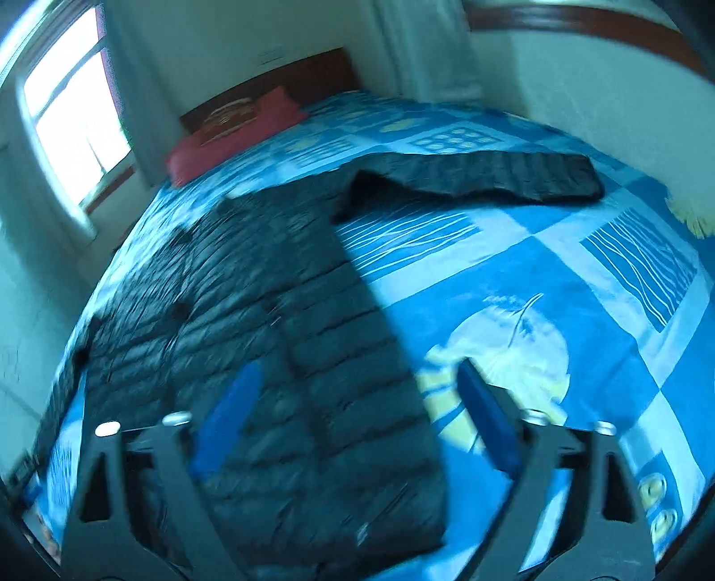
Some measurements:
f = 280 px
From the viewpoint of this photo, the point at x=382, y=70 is 103.0 centimeters away.
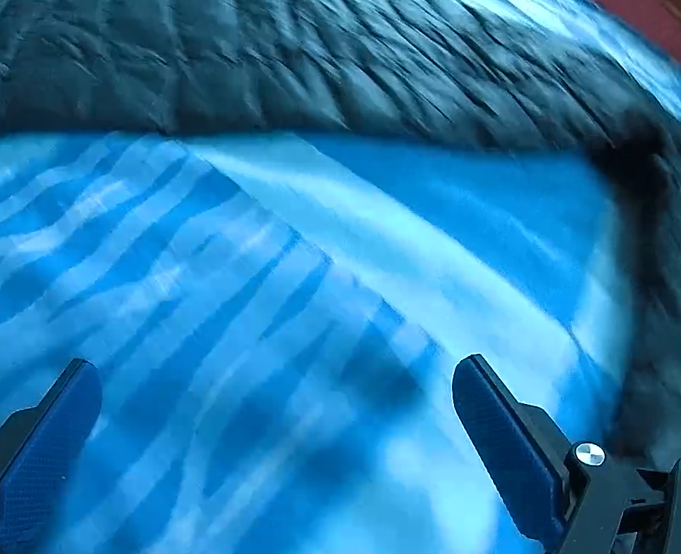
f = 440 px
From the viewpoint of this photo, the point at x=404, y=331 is 13.5 centimeters away.
